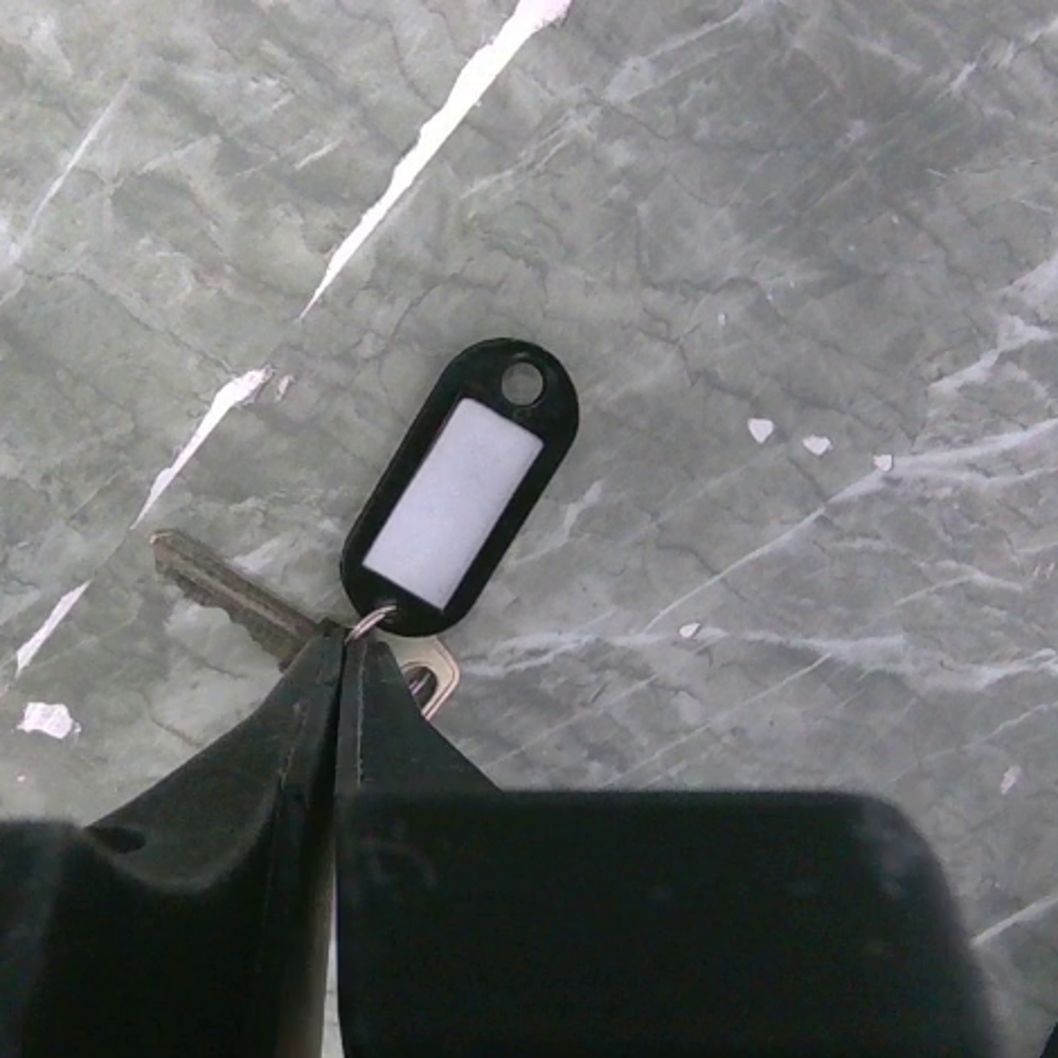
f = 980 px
Prompt: Could you check if the black-framed white-label tag is to the left or right of the key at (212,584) in this image?
Response: right

Prompt: Does the black-framed white-label tag have a width smaller than 0.01 meters? Return a boolean.
Response: false

